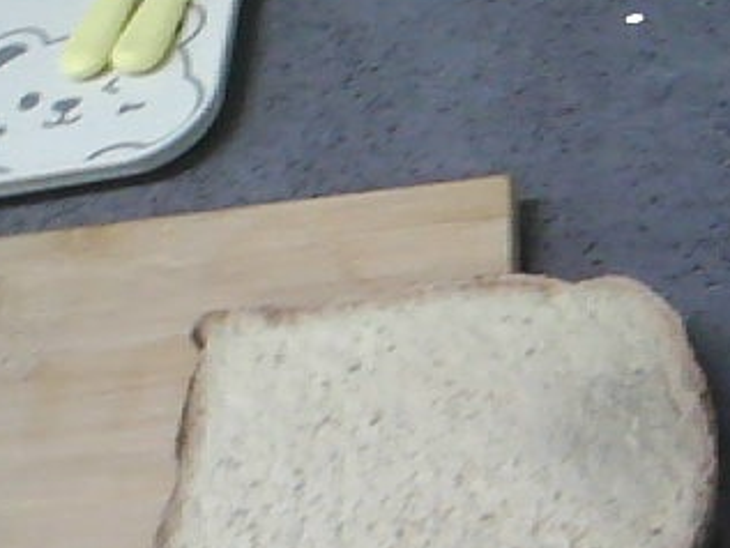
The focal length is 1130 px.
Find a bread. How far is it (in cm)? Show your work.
Pixel: (438, 484)
Endpoints: (165, 518), (713, 452)
Span in the image = √((713 − 165)² + (518 − 452)²) = 552 px
Real span ≈ 13.5 cm
Distance from the camera = focal length × real span / span in the image = 1130 × 13.5 / 552 = 27.6 cm
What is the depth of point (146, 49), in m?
0.460
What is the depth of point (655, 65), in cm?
40.5
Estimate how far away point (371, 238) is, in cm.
35.5
